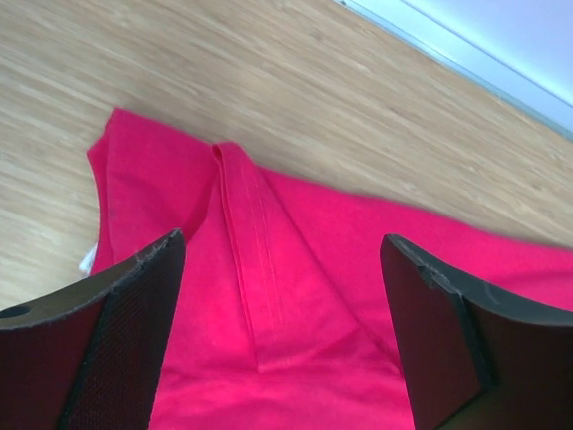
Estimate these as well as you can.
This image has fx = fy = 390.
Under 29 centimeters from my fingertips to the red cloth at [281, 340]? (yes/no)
yes
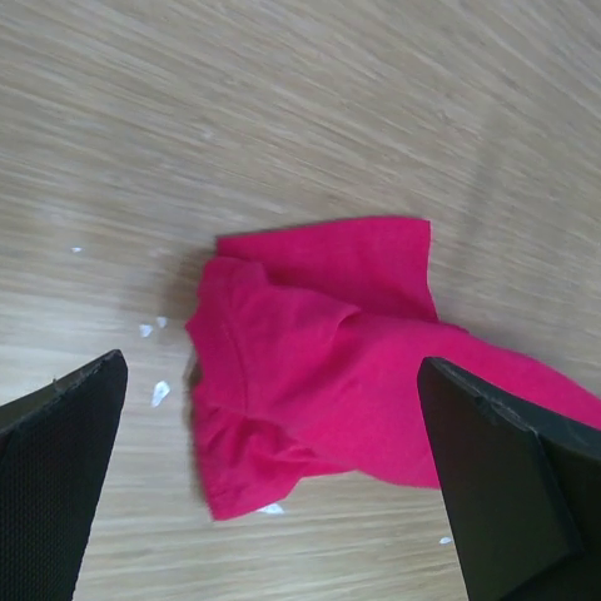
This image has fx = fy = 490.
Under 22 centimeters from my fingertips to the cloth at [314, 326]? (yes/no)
yes
